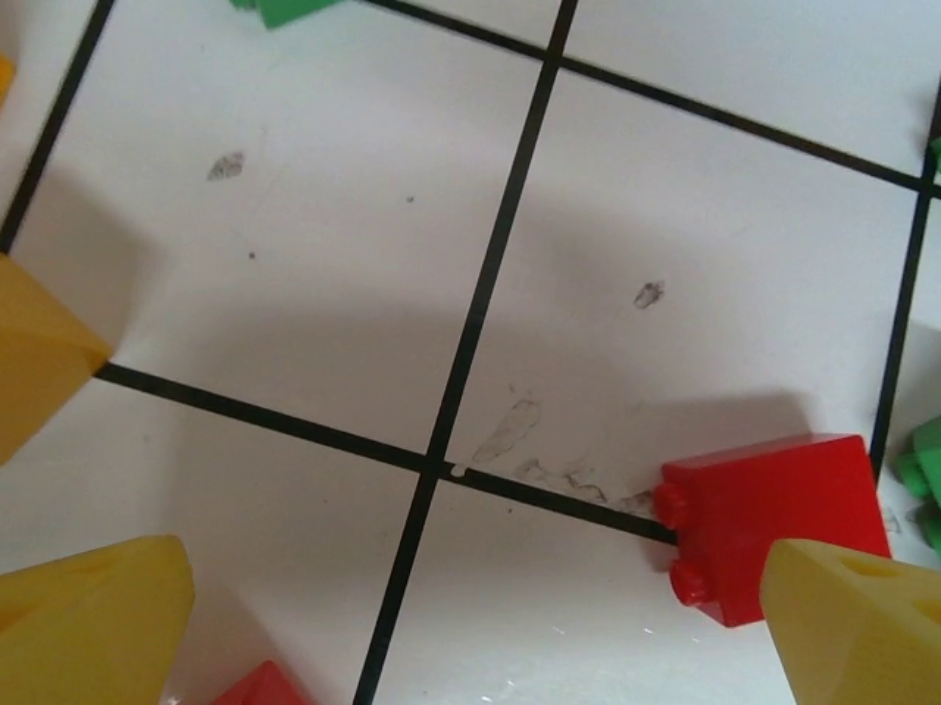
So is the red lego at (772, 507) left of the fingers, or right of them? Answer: The answer is right.
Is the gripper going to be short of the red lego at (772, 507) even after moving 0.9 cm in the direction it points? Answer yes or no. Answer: Yes
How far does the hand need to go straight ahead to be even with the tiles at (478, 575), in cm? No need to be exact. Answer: About 2 cm.
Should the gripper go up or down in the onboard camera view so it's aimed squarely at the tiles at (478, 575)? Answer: Go down to aim at the tiles at (478, 575).
